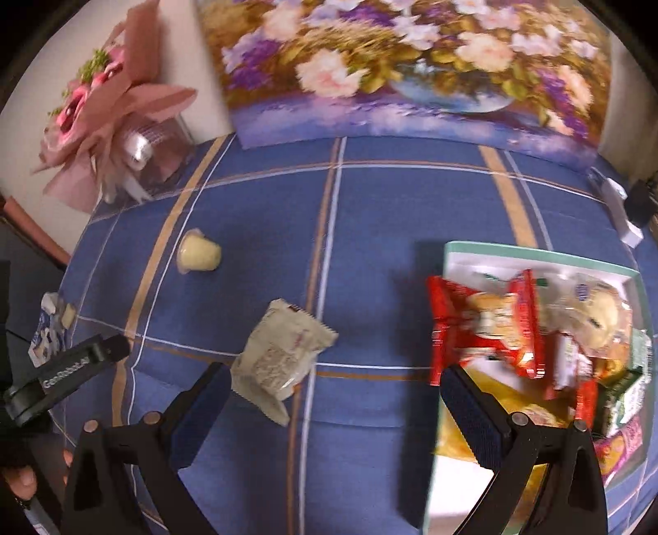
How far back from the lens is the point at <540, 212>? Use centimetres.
21.3 cm
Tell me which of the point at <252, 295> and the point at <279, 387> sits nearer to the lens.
The point at <279, 387>
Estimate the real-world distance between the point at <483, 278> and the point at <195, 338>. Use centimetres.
26.7 cm
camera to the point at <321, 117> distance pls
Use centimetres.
28.7 cm
